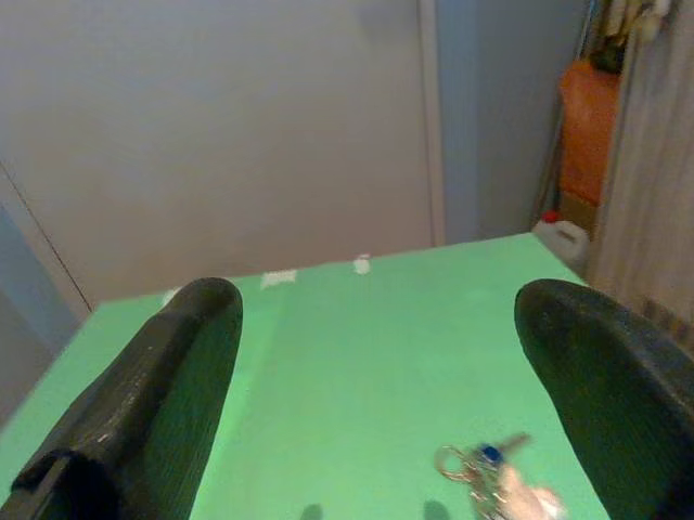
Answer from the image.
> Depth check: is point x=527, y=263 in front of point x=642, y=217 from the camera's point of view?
Yes
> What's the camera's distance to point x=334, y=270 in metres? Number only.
0.57
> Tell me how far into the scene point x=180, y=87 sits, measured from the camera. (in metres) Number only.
0.87
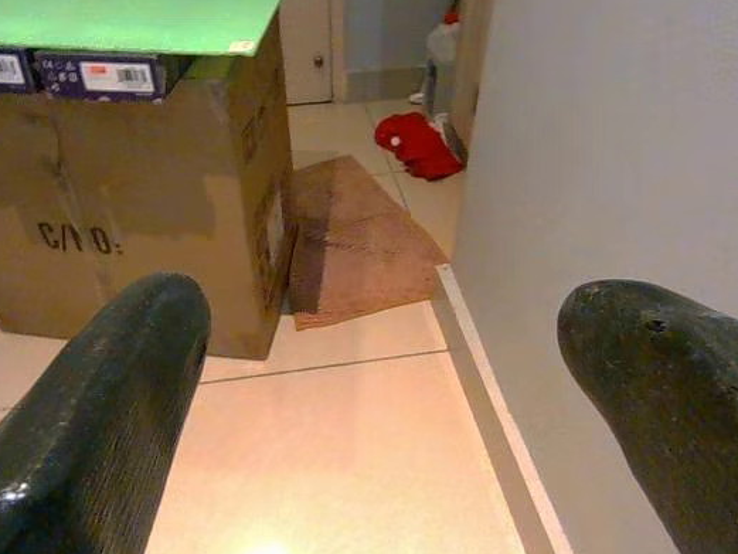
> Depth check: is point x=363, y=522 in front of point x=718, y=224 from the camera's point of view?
No
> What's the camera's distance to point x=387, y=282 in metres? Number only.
1.09
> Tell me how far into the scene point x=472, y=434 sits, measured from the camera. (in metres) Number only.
0.88
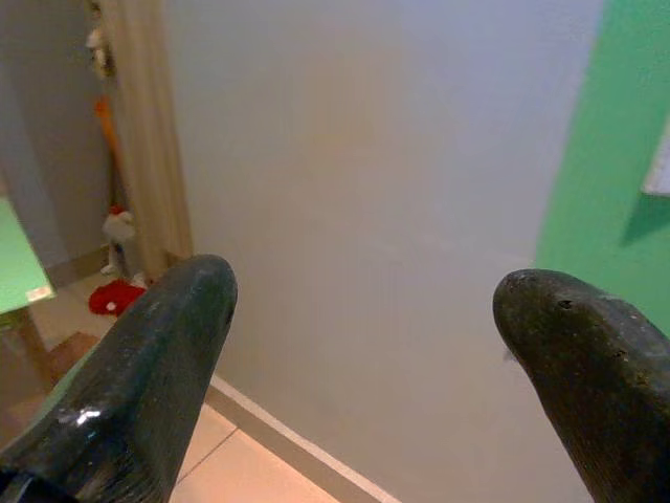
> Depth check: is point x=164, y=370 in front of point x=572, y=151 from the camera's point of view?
Yes
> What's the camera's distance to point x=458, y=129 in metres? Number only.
0.46
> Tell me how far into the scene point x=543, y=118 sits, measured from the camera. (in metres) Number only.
0.40
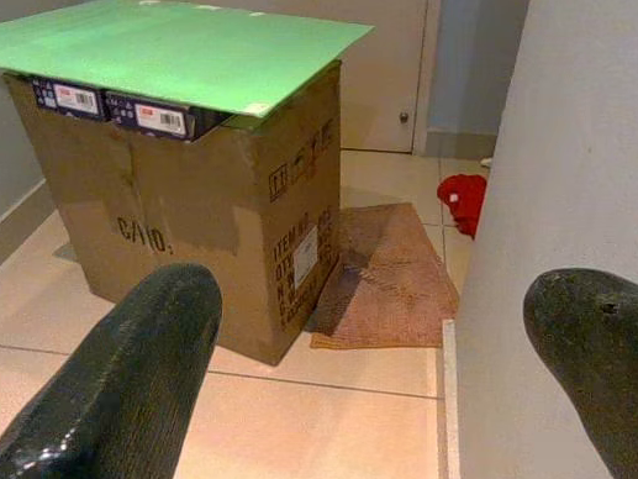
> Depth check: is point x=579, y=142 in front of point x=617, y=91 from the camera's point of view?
No
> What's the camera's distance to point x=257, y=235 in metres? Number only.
0.78
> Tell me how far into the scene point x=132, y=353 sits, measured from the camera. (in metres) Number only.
0.07
